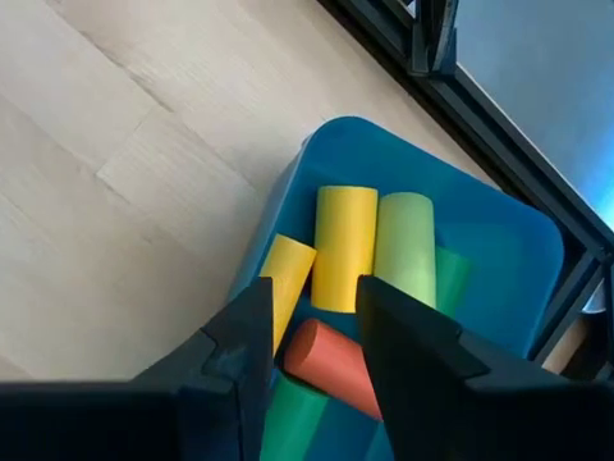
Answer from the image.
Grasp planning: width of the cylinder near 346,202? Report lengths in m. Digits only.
0.027
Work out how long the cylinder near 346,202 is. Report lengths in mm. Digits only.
61
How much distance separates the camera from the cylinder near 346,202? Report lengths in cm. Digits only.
20.3
